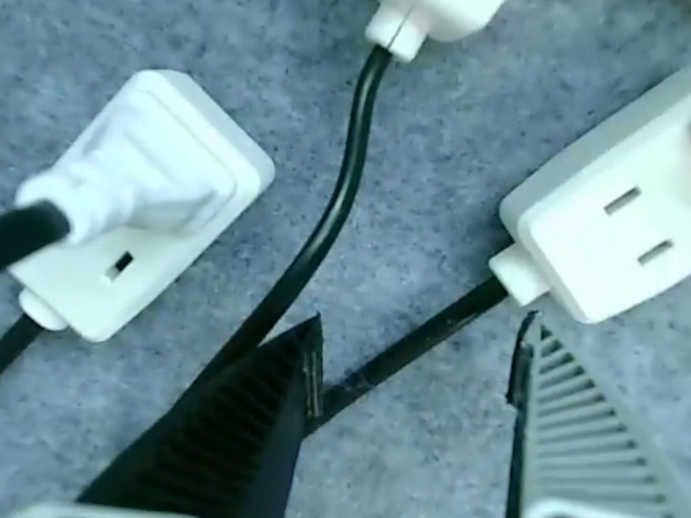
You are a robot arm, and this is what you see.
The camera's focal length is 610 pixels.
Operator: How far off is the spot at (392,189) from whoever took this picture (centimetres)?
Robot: It's about 12.6 centimetres away.
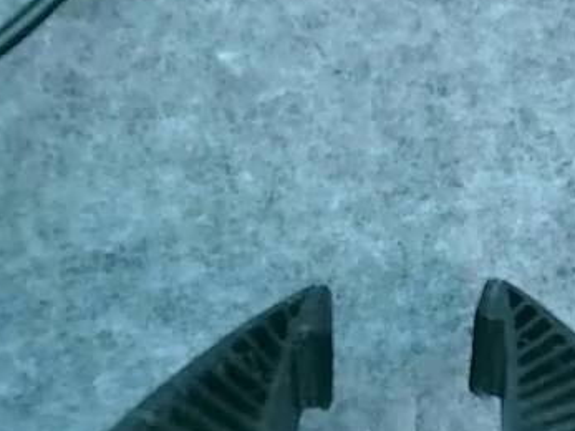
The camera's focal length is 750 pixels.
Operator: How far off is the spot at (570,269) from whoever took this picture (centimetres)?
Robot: It's about 12.5 centimetres away.
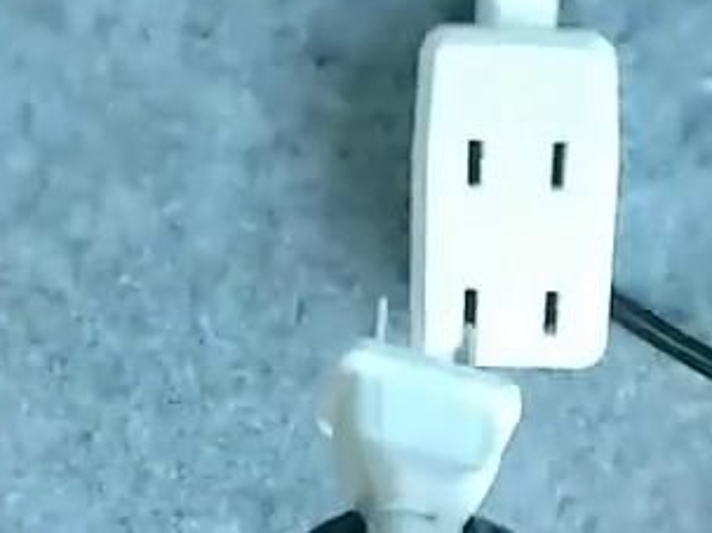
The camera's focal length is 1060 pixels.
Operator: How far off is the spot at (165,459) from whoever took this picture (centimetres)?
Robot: It's about 19.0 centimetres away.
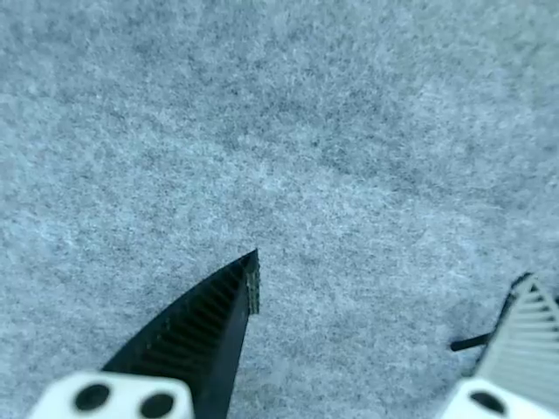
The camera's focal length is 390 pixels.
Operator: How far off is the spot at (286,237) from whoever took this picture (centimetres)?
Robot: It's about 13.8 centimetres away.
